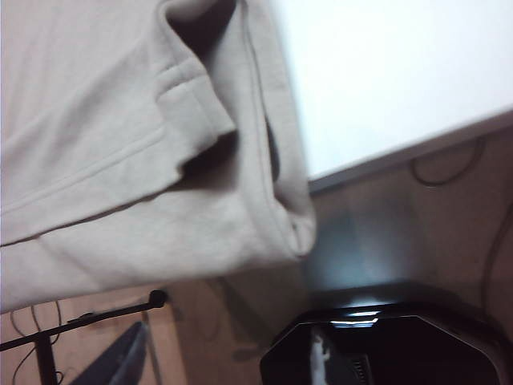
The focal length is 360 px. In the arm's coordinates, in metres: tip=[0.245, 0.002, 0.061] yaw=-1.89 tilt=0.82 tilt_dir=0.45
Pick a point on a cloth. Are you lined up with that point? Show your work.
Cloth: pixel (154, 168)
Going straight down, the gripper lands at: (503, 214)
Gap right in the image ≈ -0.065 m
Gap up in the image ≈ 0.046 m
Image right, in the arm's axes = (cos(yaw), sin(yaw)) = (cos(-1.89), sin(-1.89)) = (-0.314, -0.949)
Image up, in the arm's axes = (-sin(yaw), cos(yaw)) = (0.949, -0.314)
Move = gap right × image right + gap up × image up = -0.065 × (-0.314, -0.949) + 0.046 × (0.949, -0.314) = (0.064, 0.047) m
Target = tip + move = (0.245, 0.002) + (0.064, 0.047) = (0.309, 0.049) m
Distance to move = √(0.064² + 0.047²) = 0.079 m
Lined up (within 0.02 m)? 0.079 ≥ 0.02, so no
